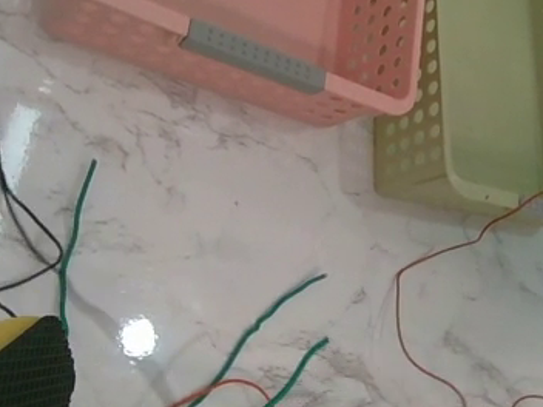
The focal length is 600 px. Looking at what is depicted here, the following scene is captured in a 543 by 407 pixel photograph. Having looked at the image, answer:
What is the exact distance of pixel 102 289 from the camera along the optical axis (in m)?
0.330

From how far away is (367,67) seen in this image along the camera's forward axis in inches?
15.45

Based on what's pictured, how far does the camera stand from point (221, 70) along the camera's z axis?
13.25 inches

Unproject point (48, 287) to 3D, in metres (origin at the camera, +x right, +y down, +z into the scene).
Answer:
(-0.113, 0.042, 0.317)

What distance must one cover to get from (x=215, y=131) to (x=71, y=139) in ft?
0.282

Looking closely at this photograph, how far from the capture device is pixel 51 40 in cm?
33.7

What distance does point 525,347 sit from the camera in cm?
47.9

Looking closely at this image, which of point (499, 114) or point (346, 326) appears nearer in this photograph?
point (346, 326)

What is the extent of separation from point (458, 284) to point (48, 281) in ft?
0.959

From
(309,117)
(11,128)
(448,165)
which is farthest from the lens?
(309,117)

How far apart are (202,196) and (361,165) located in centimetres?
12.5

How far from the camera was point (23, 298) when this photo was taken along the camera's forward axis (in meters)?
0.311

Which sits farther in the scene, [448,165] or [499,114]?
[499,114]

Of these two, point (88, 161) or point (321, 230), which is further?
point (321, 230)

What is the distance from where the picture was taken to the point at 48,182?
32.5cm

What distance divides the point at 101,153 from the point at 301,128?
5.36 inches

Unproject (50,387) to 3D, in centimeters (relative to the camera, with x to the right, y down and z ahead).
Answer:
(-3.3, 2.7, 9.3)

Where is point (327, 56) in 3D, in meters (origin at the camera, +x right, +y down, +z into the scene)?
(0.041, -0.106, 0.426)

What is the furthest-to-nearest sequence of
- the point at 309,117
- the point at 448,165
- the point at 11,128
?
the point at 309,117
the point at 448,165
the point at 11,128

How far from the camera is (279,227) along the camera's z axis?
388mm

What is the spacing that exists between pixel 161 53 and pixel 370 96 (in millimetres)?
118

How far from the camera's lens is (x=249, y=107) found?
1.284ft

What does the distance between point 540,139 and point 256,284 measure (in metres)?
0.316
